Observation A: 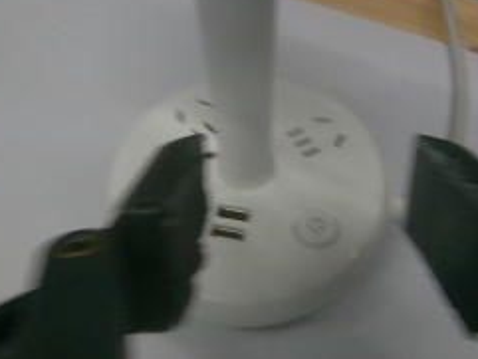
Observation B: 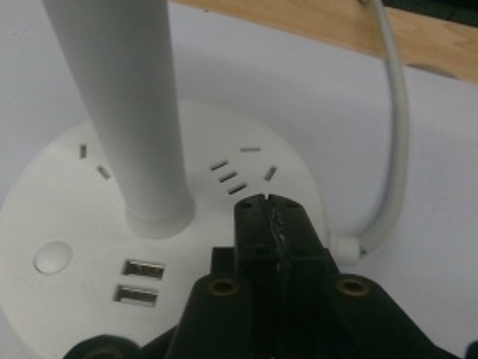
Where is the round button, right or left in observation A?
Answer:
right
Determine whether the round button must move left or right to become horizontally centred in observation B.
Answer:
right
